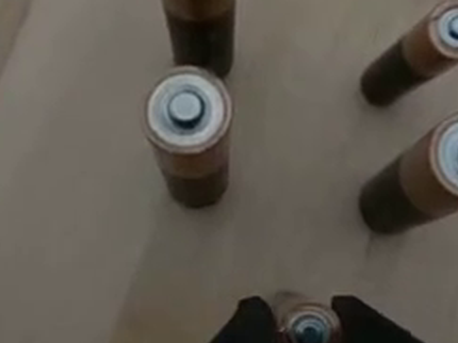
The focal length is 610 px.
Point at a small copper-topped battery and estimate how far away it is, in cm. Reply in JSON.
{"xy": [189, 110], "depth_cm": 8.9}
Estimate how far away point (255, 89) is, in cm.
14.2
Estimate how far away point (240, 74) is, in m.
0.143
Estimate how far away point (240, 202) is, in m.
0.139
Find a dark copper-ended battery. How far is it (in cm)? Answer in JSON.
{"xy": [453, 170], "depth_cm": 9.0}
